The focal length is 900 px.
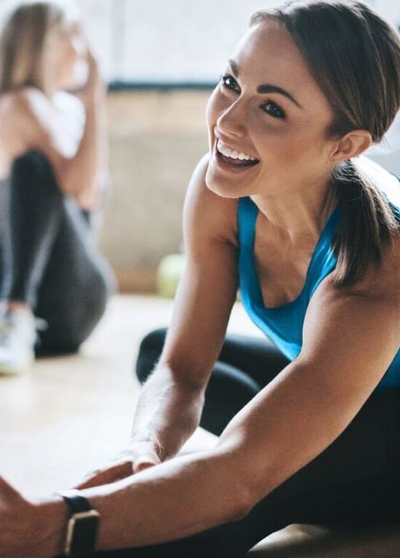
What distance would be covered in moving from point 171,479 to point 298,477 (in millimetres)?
332

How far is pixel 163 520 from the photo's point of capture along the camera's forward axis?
0.94 metres

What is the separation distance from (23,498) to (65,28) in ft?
6.49

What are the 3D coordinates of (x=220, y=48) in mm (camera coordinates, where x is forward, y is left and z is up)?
(3681, -84, 943)

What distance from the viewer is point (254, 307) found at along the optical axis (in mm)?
1294

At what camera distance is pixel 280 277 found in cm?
128

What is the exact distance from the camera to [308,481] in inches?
48.7

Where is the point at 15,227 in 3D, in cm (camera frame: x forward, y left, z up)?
(254, 52, 14)

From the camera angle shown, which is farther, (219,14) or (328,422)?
(219,14)

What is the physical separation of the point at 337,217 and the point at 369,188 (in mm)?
55

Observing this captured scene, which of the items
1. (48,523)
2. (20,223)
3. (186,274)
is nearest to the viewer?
(48,523)

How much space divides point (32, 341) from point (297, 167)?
1.52 metres

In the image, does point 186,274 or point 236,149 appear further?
point 186,274

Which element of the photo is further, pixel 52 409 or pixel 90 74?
pixel 90 74

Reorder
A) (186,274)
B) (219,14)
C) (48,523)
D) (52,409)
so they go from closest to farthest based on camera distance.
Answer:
1. (48,523)
2. (186,274)
3. (52,409)
4. (219,14)

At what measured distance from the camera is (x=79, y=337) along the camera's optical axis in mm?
2617

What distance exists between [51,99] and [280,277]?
1.57 metres

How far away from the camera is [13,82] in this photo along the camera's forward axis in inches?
102

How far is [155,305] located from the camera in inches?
135

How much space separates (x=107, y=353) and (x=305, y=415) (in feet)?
5.51

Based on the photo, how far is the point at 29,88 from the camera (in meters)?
2.59

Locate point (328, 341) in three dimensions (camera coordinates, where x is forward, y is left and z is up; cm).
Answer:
(102, -15, -7)

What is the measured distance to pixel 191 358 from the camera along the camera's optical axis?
132cm
